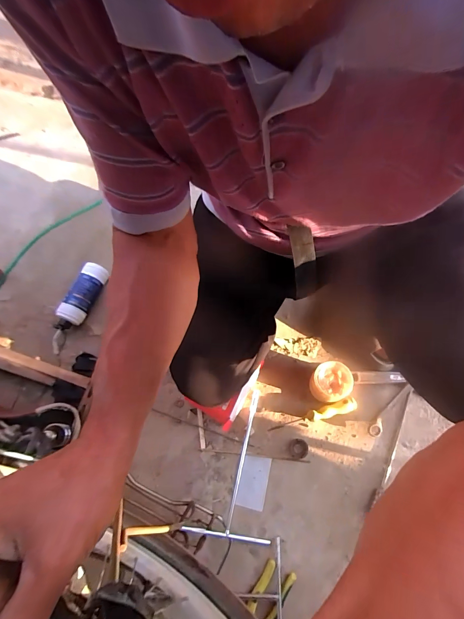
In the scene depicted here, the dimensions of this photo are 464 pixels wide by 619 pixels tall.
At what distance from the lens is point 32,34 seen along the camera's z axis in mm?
205

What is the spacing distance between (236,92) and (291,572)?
2.441ft

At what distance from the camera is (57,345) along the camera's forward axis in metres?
0.756

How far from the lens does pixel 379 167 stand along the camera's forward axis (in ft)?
0.711

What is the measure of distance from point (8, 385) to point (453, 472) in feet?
3.041

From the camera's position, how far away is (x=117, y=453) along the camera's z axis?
222 mm

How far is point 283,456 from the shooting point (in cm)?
63.3

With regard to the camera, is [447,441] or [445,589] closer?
[445,589]

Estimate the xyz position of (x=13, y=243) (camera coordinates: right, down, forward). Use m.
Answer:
(-0.660, -0.197, 0.964)

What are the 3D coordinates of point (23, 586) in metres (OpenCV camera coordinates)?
(-0.116, 0.156, 0.169)

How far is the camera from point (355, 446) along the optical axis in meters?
0.630

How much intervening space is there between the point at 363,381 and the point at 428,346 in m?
0.303

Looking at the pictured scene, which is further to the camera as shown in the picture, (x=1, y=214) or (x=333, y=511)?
(x=1, y=214)

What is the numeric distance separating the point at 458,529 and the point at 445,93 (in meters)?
0.221

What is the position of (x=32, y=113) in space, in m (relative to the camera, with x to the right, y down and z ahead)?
(-0.748, -0.736, 1.215)

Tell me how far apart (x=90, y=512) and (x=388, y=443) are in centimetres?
63.5

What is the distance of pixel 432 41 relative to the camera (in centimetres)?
13.6

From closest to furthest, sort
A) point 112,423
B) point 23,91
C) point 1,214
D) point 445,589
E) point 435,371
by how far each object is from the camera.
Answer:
point 445,589 → point 112,423 → point 435,371 → point 1,214 → point 23,91

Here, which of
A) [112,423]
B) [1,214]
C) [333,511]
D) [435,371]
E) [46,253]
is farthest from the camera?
[1,214]

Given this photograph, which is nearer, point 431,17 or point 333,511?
point 431,17

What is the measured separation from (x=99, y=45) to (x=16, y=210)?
1.060 metres

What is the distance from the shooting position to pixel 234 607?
417mm

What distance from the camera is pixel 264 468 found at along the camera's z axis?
2.076ft
